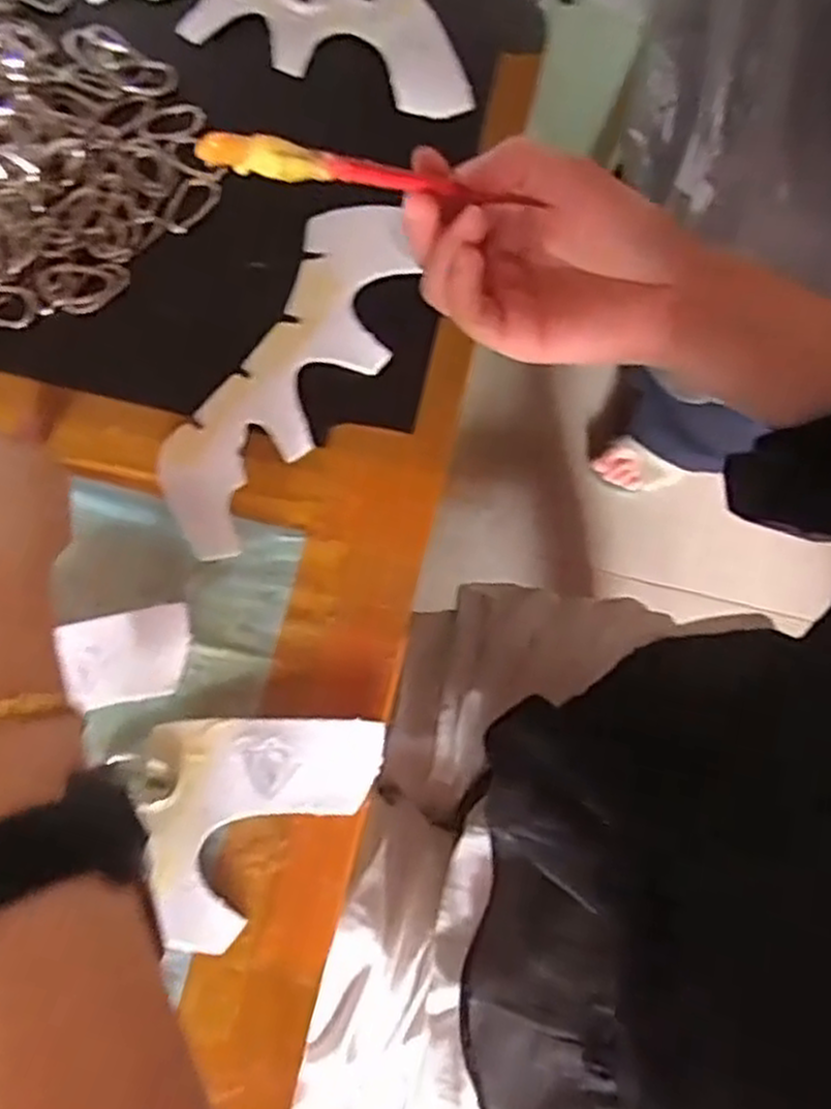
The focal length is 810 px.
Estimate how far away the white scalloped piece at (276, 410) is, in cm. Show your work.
Opposite edges: (401, 211), (187, 542)
Actual span ≈ 19.0 cm
Apparent span = √((401 − 187)² + (542 − 211)²) = 394 px
Depth = focal length × actual span ÷ apparent span = 810 × 19.0 ÷ 394 = 39.1 cm
